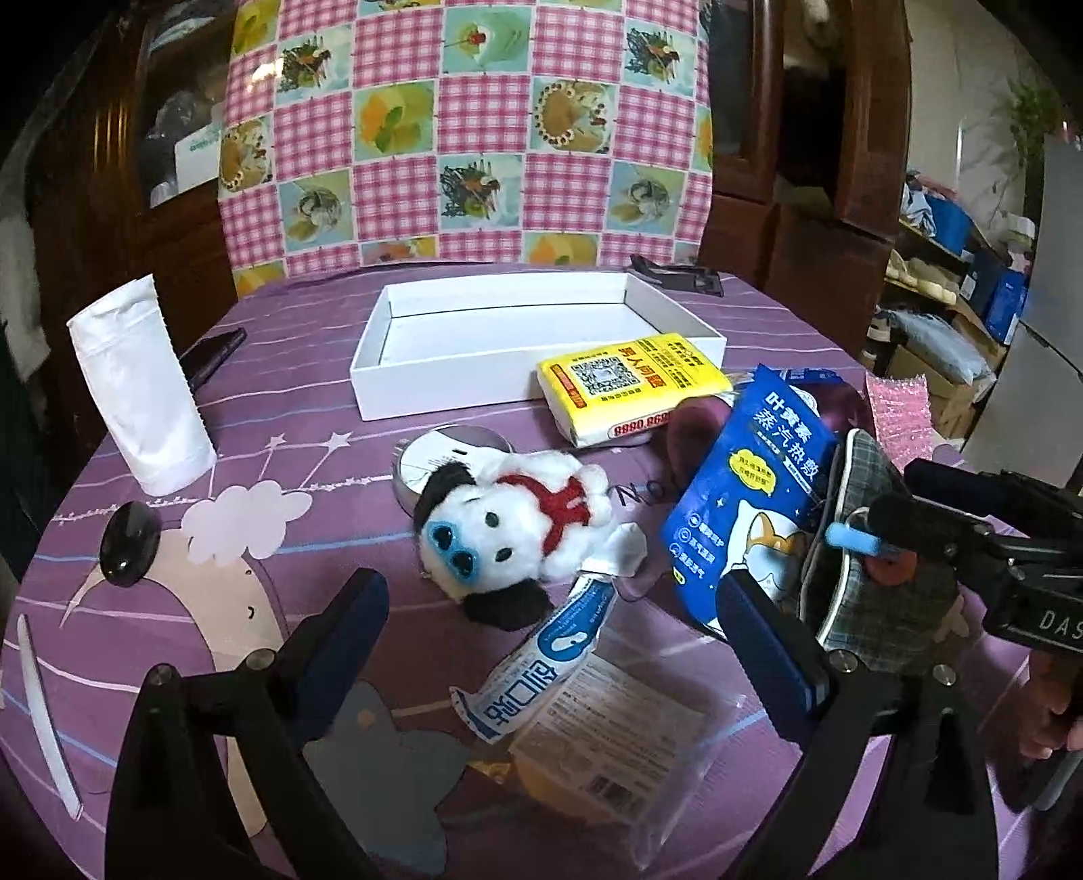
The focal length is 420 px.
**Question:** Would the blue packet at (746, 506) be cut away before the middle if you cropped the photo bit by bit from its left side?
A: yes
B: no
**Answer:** B: no

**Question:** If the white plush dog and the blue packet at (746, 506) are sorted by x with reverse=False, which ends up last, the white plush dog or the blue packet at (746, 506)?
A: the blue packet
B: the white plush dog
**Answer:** A: the blue packet

